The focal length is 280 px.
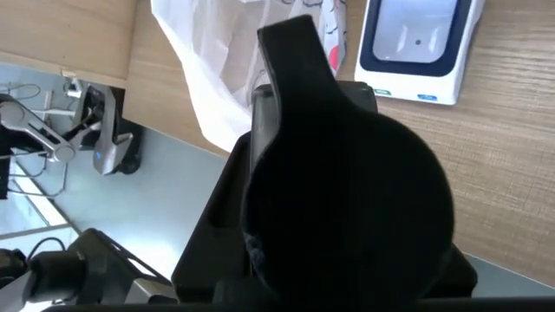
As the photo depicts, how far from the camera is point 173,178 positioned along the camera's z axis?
1701 mm

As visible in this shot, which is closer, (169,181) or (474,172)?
(474,172)

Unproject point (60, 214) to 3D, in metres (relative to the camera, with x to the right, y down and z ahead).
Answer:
(-1.934, 0.532, 2.516)

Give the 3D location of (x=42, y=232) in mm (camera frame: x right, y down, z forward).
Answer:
(-1929, 642, 2323)

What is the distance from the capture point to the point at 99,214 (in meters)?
2.17

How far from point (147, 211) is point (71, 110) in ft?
3.97

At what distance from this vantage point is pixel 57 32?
544 mm

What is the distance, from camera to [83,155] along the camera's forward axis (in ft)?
7.67

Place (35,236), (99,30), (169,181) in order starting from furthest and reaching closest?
(35,236), (169,181), (99,30)

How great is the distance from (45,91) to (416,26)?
318.2cm

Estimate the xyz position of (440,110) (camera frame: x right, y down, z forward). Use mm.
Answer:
(169, -46, 293)

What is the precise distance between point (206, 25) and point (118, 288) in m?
0.45

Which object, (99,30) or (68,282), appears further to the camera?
(99,30)

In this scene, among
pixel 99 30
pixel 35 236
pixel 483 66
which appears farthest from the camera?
pixel 35 236

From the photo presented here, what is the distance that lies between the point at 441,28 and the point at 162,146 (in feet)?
5.76

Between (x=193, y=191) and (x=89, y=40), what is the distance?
3.643 ft

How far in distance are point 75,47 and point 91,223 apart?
210.9 centimetres

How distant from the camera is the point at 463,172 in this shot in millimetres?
282

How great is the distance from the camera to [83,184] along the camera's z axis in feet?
7.64

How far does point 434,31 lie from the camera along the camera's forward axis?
0.798 ft

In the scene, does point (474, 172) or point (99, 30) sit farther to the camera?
point (99, 30)

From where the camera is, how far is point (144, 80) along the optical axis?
59.1 centimetres

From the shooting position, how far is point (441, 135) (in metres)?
0.29
